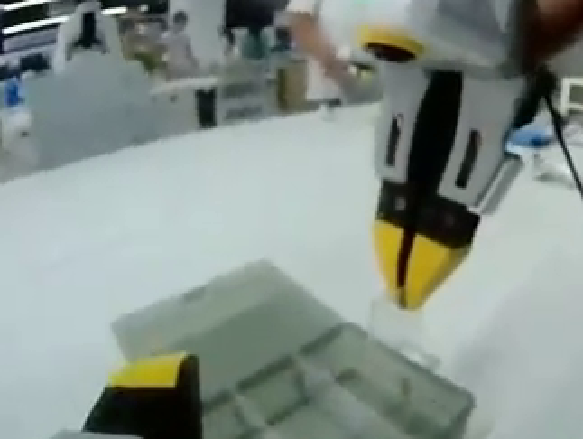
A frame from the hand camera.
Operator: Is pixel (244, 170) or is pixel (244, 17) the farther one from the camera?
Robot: pixel (244, 17)
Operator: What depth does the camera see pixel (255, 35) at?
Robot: about 3.73 m
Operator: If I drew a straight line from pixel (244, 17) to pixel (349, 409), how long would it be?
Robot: about 4.04 m
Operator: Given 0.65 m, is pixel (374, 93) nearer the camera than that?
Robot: no
